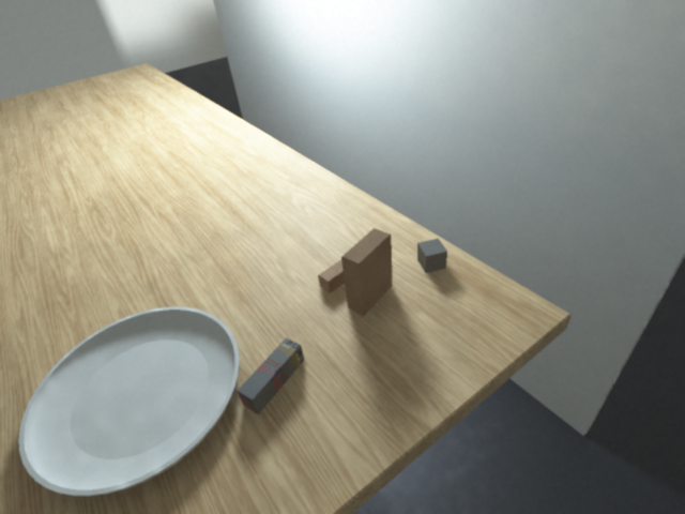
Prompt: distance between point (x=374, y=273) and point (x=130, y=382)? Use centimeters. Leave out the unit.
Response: 31.8

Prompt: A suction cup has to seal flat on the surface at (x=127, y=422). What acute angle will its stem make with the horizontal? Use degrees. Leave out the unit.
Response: 90

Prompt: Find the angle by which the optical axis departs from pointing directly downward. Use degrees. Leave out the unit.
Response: 51

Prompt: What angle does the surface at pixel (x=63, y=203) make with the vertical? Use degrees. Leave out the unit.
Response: 90

